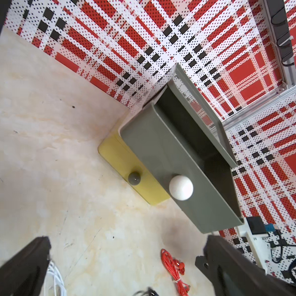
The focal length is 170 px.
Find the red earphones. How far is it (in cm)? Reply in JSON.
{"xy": [173, 263], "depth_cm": 37.6}
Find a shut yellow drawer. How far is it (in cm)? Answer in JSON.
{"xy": [124, 161], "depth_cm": 38.2}
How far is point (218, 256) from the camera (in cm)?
8.4
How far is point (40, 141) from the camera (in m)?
0.303
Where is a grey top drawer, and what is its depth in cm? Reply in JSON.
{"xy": [170, 157], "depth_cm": 20.8}
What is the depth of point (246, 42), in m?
0.512
